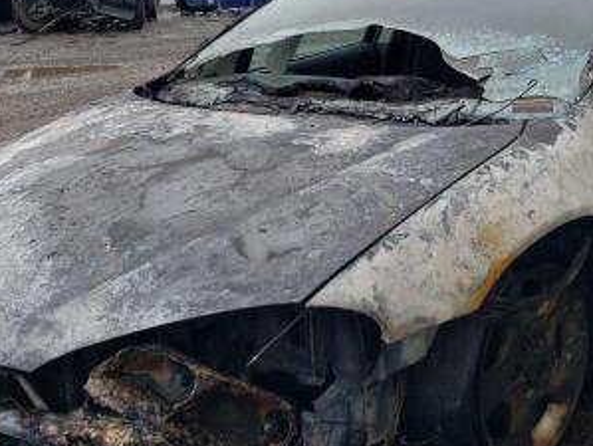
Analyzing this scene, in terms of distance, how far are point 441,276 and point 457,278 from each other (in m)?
0.05

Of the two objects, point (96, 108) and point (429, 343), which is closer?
point (429, 343)

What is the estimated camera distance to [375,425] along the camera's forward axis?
2.08 m

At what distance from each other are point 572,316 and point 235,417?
1.06m

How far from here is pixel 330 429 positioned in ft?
6.72

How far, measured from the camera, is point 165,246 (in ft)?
7.20

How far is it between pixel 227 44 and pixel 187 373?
1.90 m

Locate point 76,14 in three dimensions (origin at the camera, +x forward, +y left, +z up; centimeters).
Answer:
(1575, 359, 342)

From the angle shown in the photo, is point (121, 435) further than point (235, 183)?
No

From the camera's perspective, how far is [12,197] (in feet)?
8.69

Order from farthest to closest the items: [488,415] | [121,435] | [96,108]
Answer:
[96,108] → [488,415] → [121,435]

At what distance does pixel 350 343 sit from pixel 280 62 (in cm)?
167

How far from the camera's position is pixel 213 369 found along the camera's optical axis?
2.07 metres

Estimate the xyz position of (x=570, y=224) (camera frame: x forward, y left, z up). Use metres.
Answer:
(2.45, -0.72, -0.01)

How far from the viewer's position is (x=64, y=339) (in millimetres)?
2059

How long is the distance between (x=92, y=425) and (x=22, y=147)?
4.56 ft

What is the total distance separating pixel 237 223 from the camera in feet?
7.31

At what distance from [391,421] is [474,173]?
2.07ft

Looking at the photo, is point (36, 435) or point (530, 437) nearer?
point (36, 435)

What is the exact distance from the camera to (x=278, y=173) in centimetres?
245

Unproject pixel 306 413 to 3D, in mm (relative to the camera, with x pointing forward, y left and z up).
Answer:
(2073, -24, -412)

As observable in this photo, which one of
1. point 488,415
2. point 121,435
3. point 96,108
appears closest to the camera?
point 121,435

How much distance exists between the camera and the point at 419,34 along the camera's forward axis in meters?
3.08
